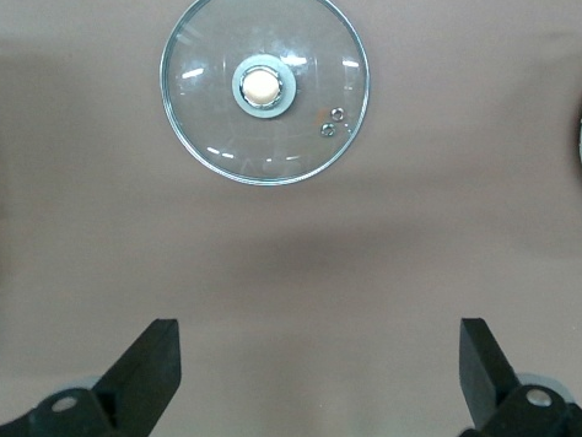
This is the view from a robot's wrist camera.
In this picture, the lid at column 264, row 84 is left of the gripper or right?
Left.
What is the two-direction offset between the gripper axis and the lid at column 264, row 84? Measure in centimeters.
Left 8.3 centimetres and up 10.2 centimetres.
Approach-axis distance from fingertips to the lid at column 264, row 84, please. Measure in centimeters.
35.3 centimetres.
